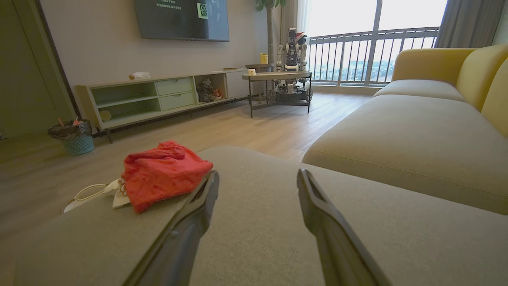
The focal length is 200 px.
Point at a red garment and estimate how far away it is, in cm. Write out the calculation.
Position in the image: (166, 170)
Endpoints: (125, 187), (199, 157)
Size in the image = √((199 − 125)² + (187 − 157)²) = 80 px
Actual size ≈ 14.6 cm
Depth = focal length × actual size ÷ size in the image = 200 × 14.6 ÷ 80 = 36.5 cm
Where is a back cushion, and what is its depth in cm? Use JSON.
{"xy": [471, 86], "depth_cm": 128.9}
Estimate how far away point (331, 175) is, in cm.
39.0
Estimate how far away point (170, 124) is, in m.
2.273
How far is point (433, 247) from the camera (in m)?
0.219
